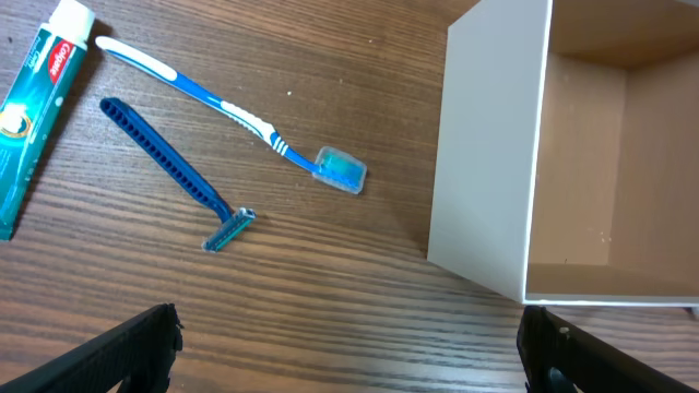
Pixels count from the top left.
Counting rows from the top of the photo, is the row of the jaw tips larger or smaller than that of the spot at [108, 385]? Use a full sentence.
The row number is smaller for the jaw tips.
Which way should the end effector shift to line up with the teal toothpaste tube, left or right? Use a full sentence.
Aligning the TCP with the teal toothpaste tube requires a shift to the left.
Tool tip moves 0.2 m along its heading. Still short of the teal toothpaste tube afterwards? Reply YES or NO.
NO
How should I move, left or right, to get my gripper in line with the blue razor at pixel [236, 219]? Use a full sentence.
With the gripper as reference, the blue razor at pixel [236, 219] sits to the left.
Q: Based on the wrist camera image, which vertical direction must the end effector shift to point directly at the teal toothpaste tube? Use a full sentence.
To line up on the teal toothpaste tube, the camera view shows the gripper should go up.
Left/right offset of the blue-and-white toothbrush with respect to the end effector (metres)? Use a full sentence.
Compared with the fingertips, the blue-and-white toothbrush sits off to the side by 0.007 m left.
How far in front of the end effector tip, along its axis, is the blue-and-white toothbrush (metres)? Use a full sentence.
Moving straight along its axis, the tool tip reaches the level of the blue-and-white toothbrush after 0.155 m.
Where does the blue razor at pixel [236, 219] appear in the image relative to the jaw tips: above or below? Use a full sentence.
In the image, the blue razor at pixel [236, 219] is above the jaw tips.
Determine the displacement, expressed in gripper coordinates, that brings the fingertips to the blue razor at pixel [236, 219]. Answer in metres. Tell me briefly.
You'd move 0.070 m left, 0.037 m down and 0.121 m forward.
